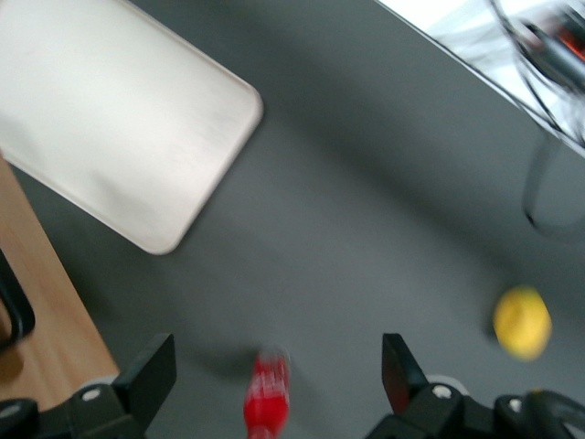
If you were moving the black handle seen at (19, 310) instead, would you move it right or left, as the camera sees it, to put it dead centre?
Right

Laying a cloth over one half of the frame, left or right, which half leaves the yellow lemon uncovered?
Left

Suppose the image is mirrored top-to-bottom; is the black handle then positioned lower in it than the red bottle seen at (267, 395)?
Yes

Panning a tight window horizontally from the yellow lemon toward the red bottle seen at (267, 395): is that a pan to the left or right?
Left

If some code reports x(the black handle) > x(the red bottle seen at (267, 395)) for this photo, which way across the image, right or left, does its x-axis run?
Left

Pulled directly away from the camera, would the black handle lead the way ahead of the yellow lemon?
No

